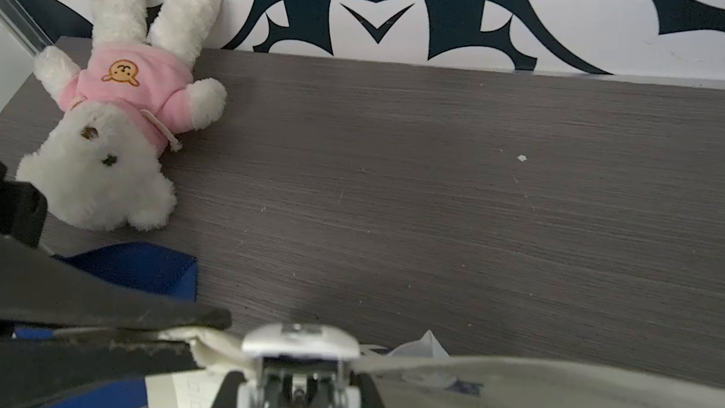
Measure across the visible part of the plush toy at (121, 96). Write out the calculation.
Real span ≈ 20.0 cm
Endpoints: (43, 84), (221, 112)
Span in pixels = sqrt((221 - 43)^2 + (112 - 84)^2) = 180 px
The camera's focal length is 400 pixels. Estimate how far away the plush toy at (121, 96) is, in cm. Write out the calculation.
Distance = focal length * real span / span in pixels = 400 * 20.0 / 180 = 44.4 cm
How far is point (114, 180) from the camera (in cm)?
39.4
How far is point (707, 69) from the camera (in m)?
0.397
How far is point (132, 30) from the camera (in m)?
0.495
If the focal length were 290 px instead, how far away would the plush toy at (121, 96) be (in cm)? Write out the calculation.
Distance = focal length * real span / span in pixels = 290 * 20.0 / 180 = 32.2 cm
